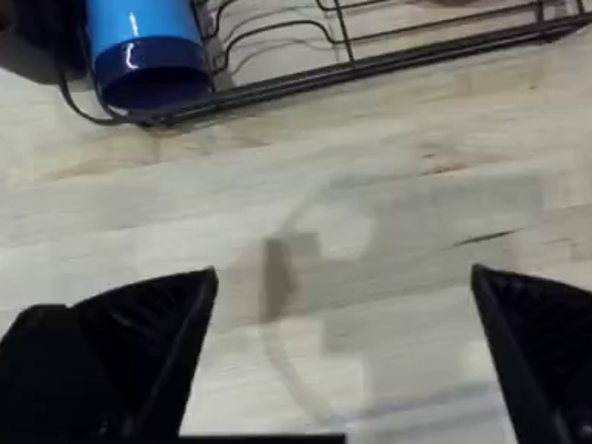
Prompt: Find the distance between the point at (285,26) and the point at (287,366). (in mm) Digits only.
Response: 268

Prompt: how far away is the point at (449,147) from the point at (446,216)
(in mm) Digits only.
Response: 56

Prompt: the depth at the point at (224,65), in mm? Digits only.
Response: 450

